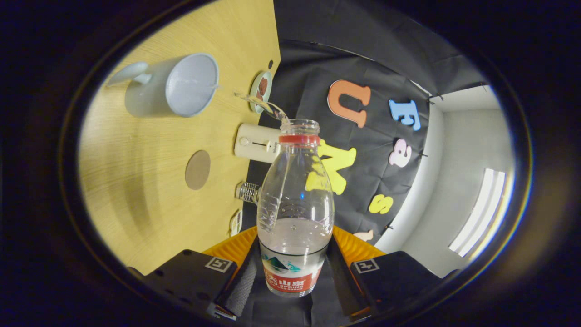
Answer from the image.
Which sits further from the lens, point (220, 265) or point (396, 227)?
point (396, 227)

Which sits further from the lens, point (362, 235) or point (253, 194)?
point (362, 235)

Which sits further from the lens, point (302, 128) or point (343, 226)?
point (343, 226)

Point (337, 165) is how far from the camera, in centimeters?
91.7

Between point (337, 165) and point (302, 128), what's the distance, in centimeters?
85.6

